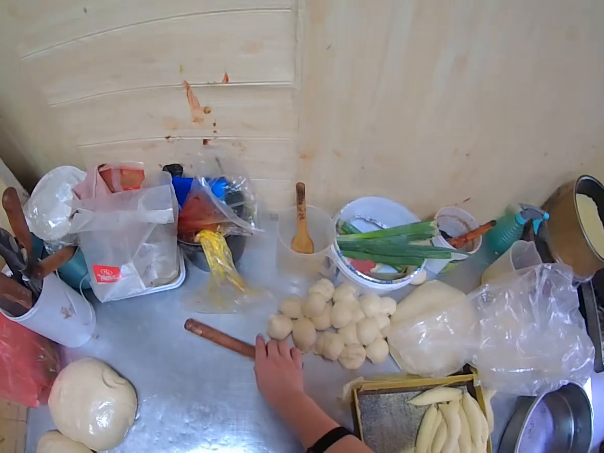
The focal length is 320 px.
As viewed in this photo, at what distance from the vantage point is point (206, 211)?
1.711 ft

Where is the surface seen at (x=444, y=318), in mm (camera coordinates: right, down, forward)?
(266, 168, 523)

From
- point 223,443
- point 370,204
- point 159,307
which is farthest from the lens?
point 370,204

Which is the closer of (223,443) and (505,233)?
(223,443)

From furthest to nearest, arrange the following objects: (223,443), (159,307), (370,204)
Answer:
(370,204)
(159,307)
(223,443)

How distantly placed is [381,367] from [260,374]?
0.255m

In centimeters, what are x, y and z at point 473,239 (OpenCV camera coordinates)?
(40.7, 3.2, 66.7)

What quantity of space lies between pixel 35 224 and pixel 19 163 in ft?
0.860

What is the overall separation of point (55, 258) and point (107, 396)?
0.902 ft

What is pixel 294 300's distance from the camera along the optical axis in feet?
2.065

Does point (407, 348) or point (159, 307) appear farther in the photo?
point (159, 307)

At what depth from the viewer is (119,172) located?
476mm

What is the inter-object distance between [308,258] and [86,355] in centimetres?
52.3

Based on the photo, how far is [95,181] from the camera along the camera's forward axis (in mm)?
455

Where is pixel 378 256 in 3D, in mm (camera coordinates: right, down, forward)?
(158, 60, 633)

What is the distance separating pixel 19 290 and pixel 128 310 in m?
0.298

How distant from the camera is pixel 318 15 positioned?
34.4cm

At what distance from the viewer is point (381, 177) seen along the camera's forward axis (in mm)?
636

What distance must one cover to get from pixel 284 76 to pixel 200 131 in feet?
0.613

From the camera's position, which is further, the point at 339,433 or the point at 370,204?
the point at 370,204

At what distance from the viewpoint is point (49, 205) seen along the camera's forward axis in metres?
0.449

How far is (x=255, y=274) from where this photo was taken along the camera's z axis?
0.704 metres

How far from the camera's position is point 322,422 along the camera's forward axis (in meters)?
0.410
